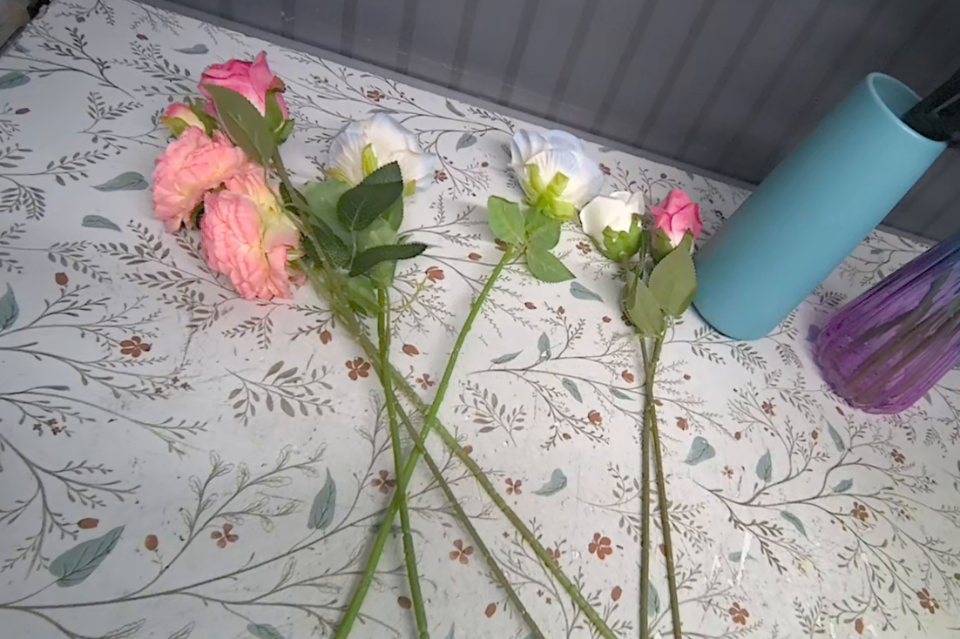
Q1. Does a push to the right in the image carry the pink rose at (193, 164) away from or toward the green stem at (420, 613)?
A1. toward

Q2. If you guide a person sharing the camera's view toward the pink rose at (193, 164) by clock directions, with 12 straight ahead, is it closer to 9 o'clock or 3 o'clock?
A2. 9 o'clock

Q3. For a person standing opposite the camera and facing it, which side of the teal cylinder vase at (844, 178) is the green stem at (420, 613) on from their point of view, right or left?
A3. right

Q4. Rotate the picture 90 degrees anticlockwise: which edge, top or bottom, is the teal cylinder vase at (844, 178) now closer to?
A4. top

